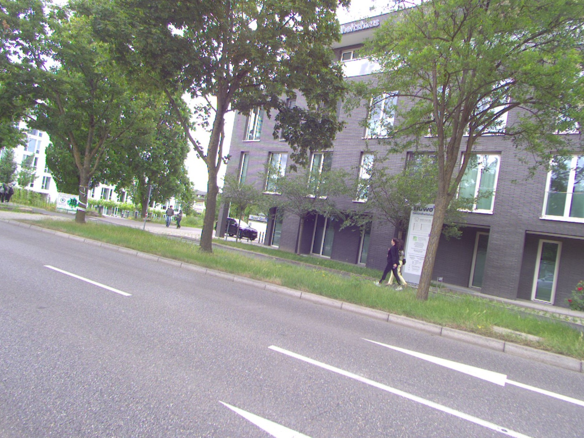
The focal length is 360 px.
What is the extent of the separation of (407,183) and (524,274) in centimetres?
708

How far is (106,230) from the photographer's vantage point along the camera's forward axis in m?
16.6

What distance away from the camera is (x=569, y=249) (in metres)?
14.8

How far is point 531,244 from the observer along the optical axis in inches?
616

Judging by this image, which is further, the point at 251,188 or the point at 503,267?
the point at 251,188

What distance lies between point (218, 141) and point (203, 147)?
2.17ft

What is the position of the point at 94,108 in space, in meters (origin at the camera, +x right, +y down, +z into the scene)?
(-9.19, -4.93, 17.46)

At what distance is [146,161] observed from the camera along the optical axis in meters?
34.5

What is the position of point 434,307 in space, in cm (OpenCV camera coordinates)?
(302, 180, 744)

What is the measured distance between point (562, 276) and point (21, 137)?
34408 millimetres

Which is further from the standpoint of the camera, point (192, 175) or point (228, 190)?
point (192, 175)

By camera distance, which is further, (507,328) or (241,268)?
(241,268)

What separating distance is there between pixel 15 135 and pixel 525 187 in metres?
34.3

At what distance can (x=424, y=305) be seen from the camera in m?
7.47

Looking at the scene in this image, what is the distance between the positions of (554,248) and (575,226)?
5.32 meters

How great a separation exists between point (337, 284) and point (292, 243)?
12.9 metres

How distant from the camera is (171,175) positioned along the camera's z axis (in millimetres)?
36385

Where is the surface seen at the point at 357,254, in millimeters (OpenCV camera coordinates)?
(3891, 2044, 21046)

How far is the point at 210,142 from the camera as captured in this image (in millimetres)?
12079

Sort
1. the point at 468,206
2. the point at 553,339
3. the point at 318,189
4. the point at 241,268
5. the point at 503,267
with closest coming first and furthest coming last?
the point at 553,339, the point at 241,268, the point at 468,206, the point at 503,267, the point at 318,189

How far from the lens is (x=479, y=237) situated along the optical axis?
1719 centimetres

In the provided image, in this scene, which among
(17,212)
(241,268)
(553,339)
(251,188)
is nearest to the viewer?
(553,339)

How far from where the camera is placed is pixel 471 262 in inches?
673
